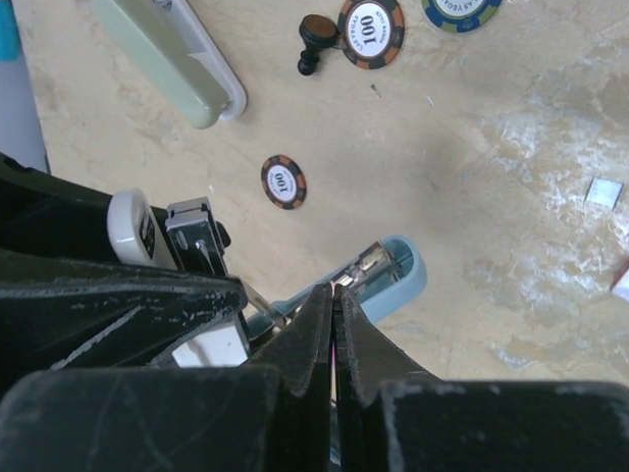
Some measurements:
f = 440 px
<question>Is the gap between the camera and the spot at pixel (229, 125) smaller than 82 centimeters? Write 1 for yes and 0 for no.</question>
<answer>1</answer>
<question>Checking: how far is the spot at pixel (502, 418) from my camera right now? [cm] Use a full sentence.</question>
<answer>The spot at pixel (502, 418) lies at roughly 3.0 centimeters from the camera.</answer>
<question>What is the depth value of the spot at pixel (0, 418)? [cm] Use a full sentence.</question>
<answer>Seen from the camera, the spot at pixel (0, 418) lies at a depth of 3.3 centimeters.</answer>
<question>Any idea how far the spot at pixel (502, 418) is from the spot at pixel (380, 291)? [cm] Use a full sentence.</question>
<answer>distance from the spot at pixel (502, 418) to the spot at pixel (380, 291) is roughly 15.7 centimeters</answer>
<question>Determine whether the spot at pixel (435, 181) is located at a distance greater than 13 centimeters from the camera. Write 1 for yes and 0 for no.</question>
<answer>1</answer>
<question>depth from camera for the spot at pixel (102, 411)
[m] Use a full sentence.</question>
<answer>The estimated depth of the spot at pixel (102, 411) from the camera is 0.032 meters.</answer>
